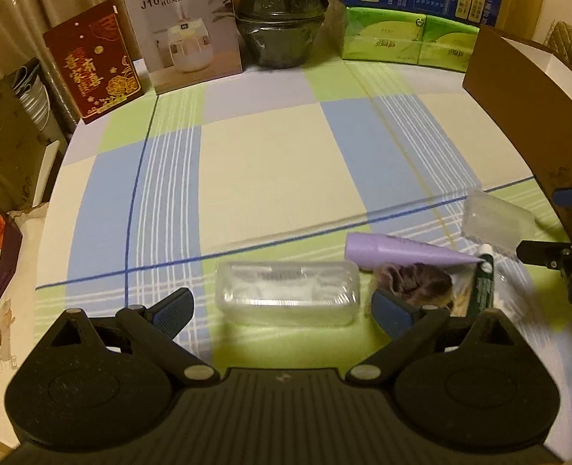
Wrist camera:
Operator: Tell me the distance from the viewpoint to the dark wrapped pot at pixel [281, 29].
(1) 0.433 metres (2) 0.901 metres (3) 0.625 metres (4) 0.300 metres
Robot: 4
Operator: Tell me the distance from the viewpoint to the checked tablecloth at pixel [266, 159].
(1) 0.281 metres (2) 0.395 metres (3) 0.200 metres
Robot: 1
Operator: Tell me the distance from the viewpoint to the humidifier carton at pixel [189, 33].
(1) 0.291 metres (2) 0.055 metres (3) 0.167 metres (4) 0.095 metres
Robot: 1
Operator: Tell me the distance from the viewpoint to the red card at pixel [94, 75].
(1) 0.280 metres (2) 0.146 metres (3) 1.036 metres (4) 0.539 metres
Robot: 1
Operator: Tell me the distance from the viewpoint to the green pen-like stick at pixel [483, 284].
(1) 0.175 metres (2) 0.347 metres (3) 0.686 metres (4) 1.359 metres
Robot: 1
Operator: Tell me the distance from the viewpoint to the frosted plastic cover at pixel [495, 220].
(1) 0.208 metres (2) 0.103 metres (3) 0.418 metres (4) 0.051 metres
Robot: 1
